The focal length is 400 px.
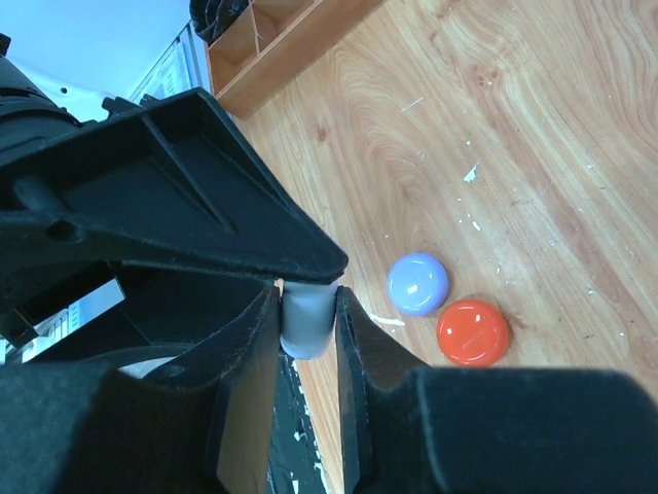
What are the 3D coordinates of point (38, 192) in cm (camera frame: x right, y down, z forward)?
(-8.0, -1.4, 11.0)

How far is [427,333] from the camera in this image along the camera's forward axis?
31.7cm

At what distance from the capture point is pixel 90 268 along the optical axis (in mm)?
165

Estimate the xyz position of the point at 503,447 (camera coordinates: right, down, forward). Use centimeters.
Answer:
(1.4, 1.6, 3.0)

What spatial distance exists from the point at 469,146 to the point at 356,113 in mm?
129

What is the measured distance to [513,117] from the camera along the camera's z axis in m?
0.306

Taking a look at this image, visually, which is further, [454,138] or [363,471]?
[454,138]

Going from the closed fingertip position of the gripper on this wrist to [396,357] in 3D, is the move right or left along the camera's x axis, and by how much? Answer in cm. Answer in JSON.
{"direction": "right", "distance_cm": 2.1}

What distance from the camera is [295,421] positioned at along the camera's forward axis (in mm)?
380

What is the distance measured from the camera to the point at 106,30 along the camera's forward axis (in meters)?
0.634

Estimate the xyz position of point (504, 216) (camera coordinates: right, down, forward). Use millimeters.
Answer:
(133, -21, 297)

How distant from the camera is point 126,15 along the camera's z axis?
24.57 inches

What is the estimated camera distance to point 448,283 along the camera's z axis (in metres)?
0.312

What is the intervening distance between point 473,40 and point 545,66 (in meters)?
0.069

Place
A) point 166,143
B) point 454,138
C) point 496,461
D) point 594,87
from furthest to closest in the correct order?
point 454,138 → point 594,87 → point 166,143 → point 496,461

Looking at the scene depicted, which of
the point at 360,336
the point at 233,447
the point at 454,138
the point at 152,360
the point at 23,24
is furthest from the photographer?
the point at 23,24

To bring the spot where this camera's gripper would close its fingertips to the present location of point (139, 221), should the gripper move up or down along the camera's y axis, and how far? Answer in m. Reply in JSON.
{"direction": "up", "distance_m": 0.026}

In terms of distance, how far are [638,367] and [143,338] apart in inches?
10.69

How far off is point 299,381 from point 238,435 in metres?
0.327

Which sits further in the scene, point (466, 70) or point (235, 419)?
point (466, 70)

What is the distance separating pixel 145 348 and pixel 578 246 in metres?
0.266

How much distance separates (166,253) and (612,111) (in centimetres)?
29.7

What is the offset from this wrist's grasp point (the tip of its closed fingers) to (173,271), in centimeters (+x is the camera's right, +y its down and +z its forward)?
(-6.6, -0.7, 4.0)

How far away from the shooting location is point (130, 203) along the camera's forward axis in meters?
0.124

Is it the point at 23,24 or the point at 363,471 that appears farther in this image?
the point at 23,24

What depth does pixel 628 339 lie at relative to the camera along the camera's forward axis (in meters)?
0.239

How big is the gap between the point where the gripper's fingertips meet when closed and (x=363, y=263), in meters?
0.221
